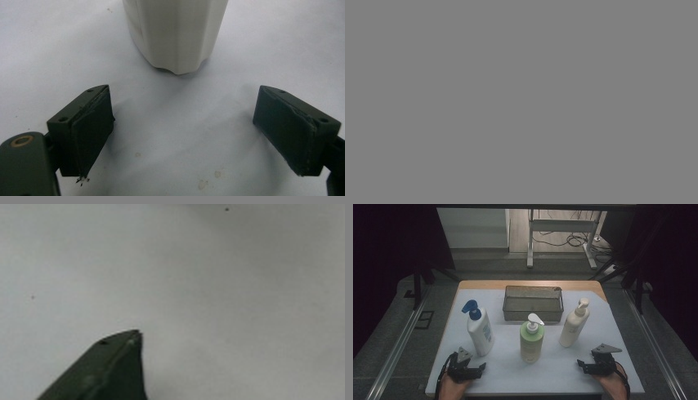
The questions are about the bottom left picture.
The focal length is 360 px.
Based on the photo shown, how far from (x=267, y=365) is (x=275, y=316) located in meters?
0.017

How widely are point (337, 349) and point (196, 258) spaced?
5.7 cm

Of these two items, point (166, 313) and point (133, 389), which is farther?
point (166, 313)

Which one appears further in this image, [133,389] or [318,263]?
[318,263]

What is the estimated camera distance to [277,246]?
12.6 centimetres

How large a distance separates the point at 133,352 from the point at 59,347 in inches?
1.68

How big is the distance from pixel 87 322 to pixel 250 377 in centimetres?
5.6

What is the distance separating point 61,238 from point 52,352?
45mm

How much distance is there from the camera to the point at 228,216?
0.448 feet

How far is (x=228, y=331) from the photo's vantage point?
11.4cm

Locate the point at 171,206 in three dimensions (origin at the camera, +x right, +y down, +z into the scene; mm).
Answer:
(0, -36, 143)

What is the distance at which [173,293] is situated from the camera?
0.408 feet

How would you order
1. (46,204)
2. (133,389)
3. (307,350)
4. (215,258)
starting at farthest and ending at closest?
(46,204), (215,258), (307,350), (133,389)

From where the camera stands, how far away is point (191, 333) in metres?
0.116

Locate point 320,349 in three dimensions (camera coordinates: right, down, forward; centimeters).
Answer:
(4.5, 1.4, 10.5)

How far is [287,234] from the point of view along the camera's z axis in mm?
128

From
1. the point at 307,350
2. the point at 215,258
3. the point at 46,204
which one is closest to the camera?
the point at 307,350

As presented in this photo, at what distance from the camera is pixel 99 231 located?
143 mm

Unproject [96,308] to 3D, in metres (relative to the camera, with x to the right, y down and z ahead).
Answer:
(-0.024, 0.002, 0.127)

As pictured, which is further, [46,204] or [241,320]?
[46,204]

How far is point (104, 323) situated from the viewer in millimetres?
123

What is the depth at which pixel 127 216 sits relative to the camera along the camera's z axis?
14.4 centimetres

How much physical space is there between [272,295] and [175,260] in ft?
0.119
